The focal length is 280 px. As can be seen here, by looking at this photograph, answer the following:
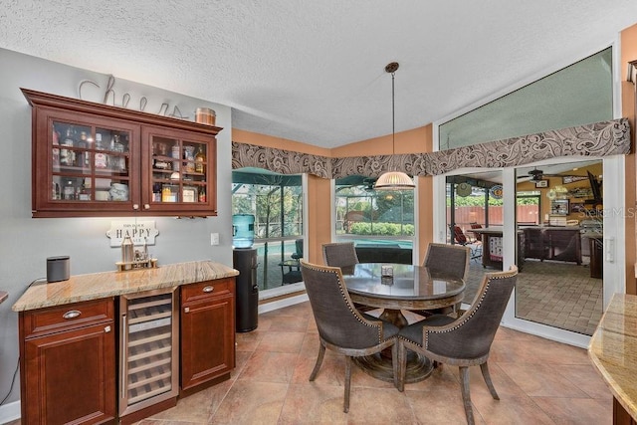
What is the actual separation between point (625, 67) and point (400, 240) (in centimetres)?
291

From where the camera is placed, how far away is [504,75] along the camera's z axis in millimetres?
2959

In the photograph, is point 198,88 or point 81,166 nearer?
point 81,166

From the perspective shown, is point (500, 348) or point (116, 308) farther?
point (500, 348)

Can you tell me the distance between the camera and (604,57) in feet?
8.66

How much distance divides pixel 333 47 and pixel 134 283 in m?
2.26

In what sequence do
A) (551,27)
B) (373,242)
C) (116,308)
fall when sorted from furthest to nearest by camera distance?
(373,242), (551,27), (116,308)

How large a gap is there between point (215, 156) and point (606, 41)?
3749 mm

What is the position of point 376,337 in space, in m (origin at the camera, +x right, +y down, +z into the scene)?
(0.44, 0.94, 2.09)

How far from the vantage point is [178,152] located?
94.7 inches

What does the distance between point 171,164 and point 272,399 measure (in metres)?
2.05

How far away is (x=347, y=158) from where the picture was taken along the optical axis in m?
4.48

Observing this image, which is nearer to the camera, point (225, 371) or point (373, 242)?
point (225, 371)

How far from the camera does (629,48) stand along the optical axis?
2424 millimetres

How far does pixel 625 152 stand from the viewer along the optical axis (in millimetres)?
2441

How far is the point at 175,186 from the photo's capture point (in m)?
2.42

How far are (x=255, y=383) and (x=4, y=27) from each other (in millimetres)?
2947

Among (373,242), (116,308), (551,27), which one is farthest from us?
(373,242)

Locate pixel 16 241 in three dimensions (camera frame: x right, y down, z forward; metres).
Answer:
(-2.12, 0.20, 1.96)

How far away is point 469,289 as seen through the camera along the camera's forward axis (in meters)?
4.03

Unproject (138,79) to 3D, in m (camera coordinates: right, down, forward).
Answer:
(-1.51, -1.12, 2.36)

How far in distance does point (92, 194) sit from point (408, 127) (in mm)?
3825

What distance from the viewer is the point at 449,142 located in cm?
391
